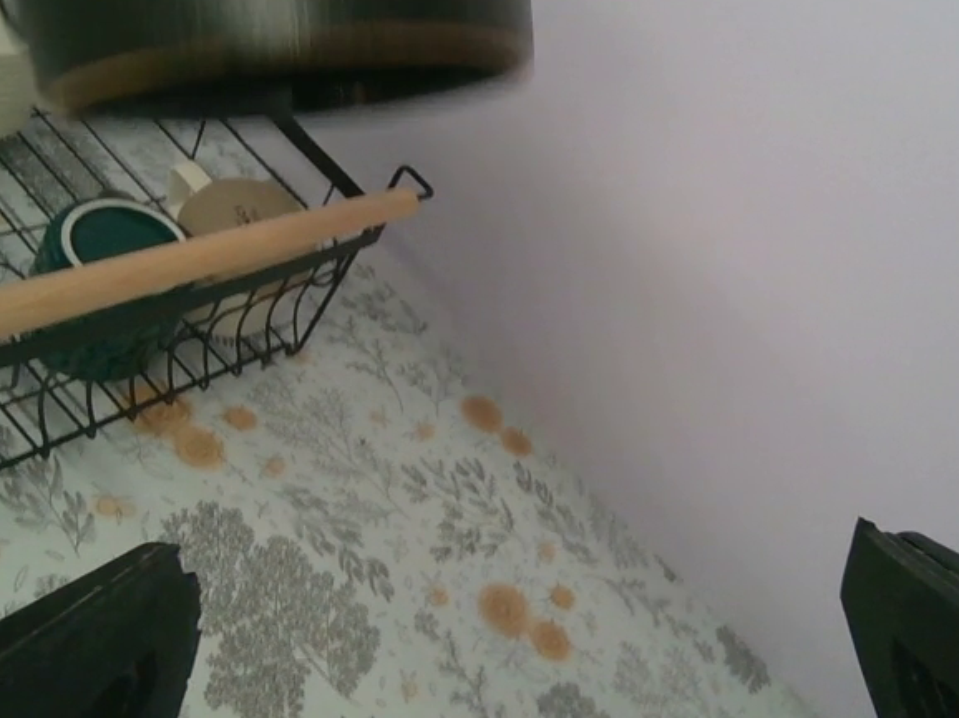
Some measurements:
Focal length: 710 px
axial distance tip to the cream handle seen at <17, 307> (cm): 16
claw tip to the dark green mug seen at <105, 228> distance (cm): 41
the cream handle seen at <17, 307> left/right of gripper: left
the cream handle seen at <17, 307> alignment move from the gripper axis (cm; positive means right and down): [-19, 3]
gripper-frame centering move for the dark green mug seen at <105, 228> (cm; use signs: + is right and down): [-25, 5]
